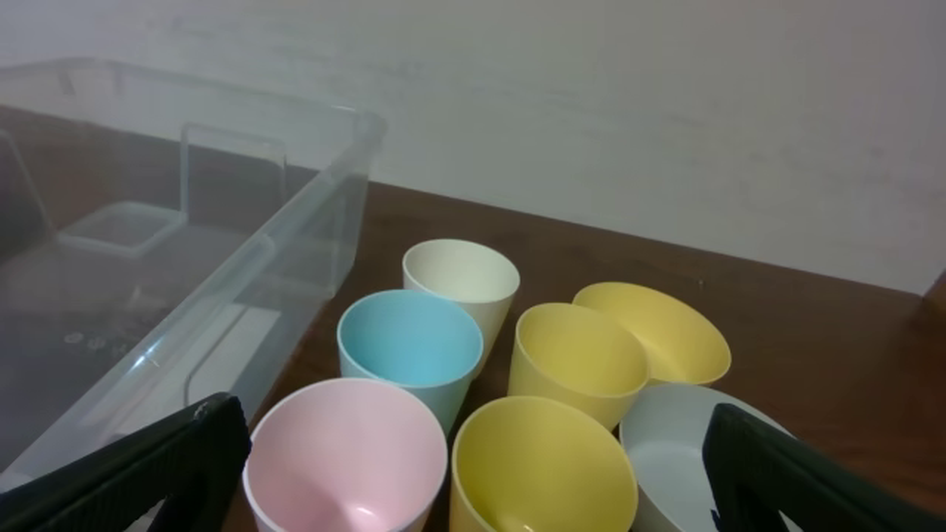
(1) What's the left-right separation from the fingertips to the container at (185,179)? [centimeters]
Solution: Left by 26.2 centimeters
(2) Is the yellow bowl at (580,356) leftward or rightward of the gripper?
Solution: Right
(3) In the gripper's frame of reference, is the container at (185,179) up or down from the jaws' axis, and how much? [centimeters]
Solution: Down by 3.9 centimeters
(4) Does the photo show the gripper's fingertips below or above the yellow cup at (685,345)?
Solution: Below
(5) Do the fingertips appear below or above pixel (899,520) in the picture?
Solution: Above
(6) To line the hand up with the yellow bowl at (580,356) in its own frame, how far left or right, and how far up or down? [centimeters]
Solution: Right by 7.1 centimeters; down by 11.3 centimeters
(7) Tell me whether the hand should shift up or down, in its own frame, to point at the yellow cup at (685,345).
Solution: Down
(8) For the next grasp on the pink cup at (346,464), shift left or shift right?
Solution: Left
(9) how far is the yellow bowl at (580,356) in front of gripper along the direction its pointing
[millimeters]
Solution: 187 millimeters
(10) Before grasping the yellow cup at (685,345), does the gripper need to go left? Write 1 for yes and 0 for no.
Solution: 0
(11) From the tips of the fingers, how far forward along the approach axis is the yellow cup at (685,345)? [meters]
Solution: 0.259 meters
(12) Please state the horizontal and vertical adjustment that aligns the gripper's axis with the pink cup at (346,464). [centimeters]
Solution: Left by 6.1 centimeters; down by 11.8 centimeters
